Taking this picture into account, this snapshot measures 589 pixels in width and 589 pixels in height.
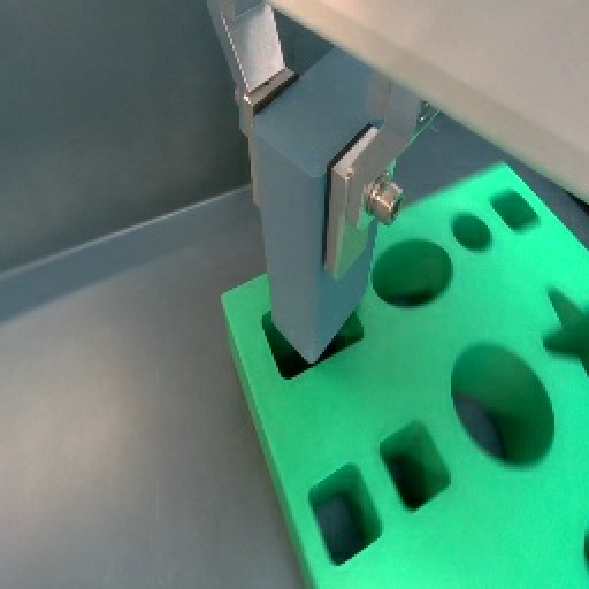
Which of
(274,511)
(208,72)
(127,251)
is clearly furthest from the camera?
(127,251)

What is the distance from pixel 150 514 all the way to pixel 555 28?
0.231 meters

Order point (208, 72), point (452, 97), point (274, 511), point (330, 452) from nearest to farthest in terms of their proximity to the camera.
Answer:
point (452, 97)
point (330, 452)
point (274, 511)
point (208, 72)

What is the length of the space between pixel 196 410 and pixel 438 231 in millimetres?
184

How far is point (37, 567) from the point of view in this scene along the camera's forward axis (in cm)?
19.3

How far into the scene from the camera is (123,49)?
23.8cm

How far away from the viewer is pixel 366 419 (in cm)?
18.2

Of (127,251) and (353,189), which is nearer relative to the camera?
(353,189)

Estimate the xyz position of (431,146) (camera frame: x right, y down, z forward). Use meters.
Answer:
(0.144, -0.112, 0.359)

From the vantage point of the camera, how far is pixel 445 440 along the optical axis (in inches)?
7.01

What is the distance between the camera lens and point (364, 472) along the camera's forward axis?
17.1 centimetres

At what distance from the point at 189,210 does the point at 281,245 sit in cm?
19.3

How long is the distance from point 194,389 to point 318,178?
6.53 inches

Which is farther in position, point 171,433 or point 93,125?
point 93,125

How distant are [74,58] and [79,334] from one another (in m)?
0.139

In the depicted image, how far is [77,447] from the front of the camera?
0.221 metres

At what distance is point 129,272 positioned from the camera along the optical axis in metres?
0.282

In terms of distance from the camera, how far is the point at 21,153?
243 millimetres

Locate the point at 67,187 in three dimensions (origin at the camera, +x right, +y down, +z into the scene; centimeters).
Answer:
(-16.5, -6.0, 26.7)

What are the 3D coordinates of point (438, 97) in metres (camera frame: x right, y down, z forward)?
(0.031, -0.030, 0.073)

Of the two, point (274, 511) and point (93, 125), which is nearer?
point (274, 511)

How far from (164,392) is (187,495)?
0.054 m

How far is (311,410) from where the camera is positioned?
0.605ft
